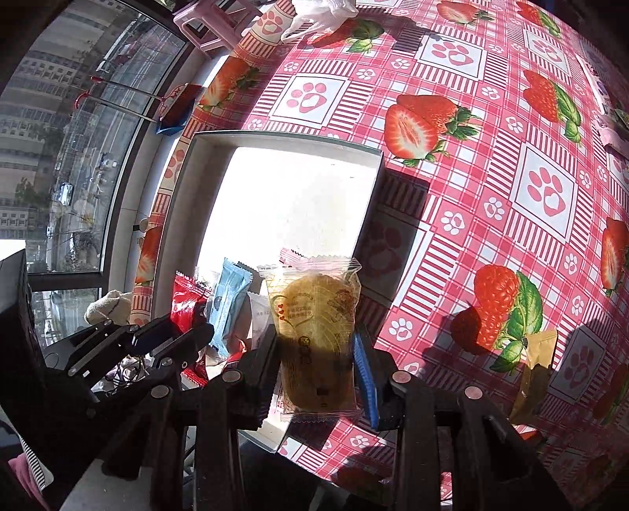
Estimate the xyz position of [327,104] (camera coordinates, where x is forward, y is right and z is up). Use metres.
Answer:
(0.206, 0.010, 0.167)

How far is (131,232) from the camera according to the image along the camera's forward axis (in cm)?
120.6

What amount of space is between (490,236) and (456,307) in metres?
0.06

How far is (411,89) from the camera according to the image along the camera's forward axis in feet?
0.58

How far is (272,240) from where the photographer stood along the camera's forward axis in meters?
0.22

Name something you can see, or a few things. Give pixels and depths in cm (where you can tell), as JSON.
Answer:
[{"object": "tan packet", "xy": [534, 365]}, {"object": "yellow cake", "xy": [314, 314], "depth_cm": 10.6}]

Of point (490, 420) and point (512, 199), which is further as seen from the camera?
point (512, 199)

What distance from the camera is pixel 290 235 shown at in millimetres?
217

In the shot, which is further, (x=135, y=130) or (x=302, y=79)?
(x=135, y=130)

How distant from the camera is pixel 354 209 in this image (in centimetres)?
19.9

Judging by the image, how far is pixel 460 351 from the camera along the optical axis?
168mm

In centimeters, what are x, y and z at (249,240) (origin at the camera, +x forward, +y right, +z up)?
(23.2, -6.7, 2.7)

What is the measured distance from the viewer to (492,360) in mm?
156

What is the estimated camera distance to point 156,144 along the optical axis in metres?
1.11

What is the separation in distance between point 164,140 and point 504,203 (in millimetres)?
1633

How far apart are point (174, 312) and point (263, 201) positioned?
0.435 ft

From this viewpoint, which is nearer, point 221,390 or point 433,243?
point 221,390

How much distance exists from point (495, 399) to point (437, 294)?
0.403 feet
